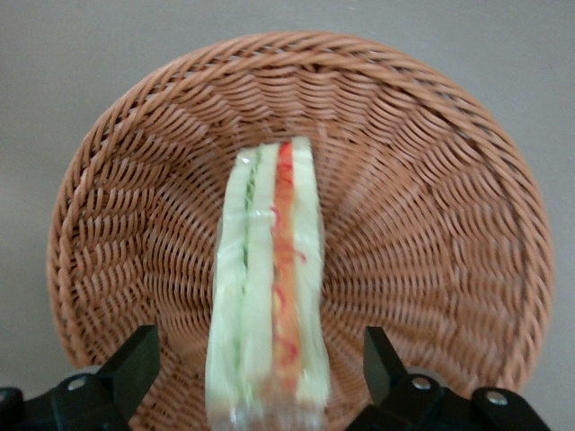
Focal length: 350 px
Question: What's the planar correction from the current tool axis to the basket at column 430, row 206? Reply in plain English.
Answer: To center the basket at column 430, row 206 on the tool axis, the gripper moves 10.4 centimetres to the right and 5.0 centimetres up.

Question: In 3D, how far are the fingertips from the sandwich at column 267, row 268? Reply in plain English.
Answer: The distance separating the sandwich at column 267, row 268 from the fingertips is 3.2 centimetres.

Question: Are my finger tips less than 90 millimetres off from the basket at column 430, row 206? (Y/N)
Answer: N

